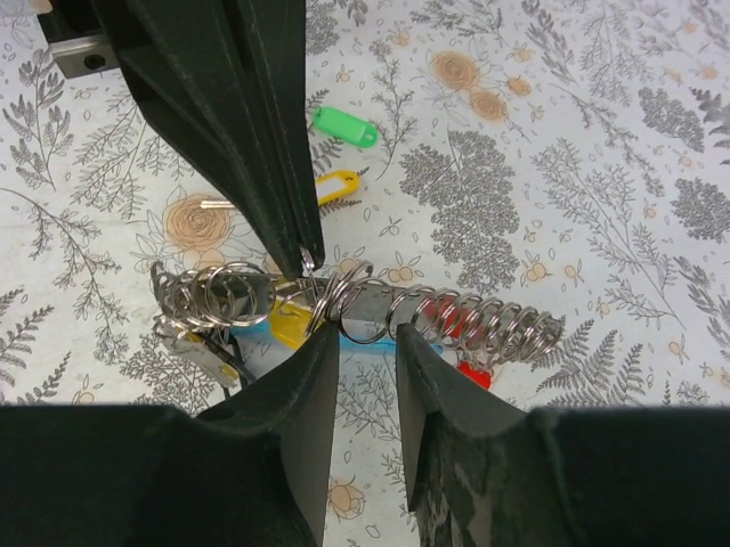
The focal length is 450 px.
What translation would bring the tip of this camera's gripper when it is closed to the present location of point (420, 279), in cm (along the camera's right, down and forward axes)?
(3.4, -1.8, 13.9)

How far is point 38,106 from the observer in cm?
28.3

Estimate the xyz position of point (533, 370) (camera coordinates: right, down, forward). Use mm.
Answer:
(103, 58, 280)

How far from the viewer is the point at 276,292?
6.33 inches

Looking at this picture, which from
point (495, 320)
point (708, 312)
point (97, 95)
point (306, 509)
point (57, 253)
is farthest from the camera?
point (708, 312)

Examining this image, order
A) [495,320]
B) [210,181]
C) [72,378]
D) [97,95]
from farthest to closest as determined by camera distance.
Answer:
[97,95], [72,378], [495,320], [210,181]

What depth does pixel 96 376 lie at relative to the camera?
9.24 inches

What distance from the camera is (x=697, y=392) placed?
0.295 metres

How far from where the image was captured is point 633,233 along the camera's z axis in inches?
13.12

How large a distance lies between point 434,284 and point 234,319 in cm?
15.6

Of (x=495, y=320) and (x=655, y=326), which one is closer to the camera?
(x=495, y=320)

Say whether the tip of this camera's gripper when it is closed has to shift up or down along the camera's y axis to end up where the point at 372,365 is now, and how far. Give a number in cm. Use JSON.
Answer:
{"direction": "down", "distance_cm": 3.2}

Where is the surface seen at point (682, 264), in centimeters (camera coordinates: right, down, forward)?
(23.5, -1.0, 33.1)

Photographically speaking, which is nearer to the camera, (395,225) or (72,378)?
(72,378)

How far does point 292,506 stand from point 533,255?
280mm

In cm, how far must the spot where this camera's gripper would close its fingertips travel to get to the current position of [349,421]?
11.8

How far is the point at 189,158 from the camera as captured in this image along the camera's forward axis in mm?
145

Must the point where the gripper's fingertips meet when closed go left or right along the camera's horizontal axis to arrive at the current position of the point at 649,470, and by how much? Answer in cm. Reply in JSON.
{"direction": "right", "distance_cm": 2.1}

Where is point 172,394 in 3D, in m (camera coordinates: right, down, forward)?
(-0.105, 0.062, 0.238)

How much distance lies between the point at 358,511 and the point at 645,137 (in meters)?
0.366

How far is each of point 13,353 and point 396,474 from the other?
8.40 inches

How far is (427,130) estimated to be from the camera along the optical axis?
0.332m

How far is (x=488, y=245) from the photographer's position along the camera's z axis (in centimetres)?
30.6

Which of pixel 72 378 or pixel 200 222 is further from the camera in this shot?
pixel 200 222

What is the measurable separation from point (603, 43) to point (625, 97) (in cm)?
6.2

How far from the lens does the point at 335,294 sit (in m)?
0.158

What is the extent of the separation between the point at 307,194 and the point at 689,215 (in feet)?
1.161
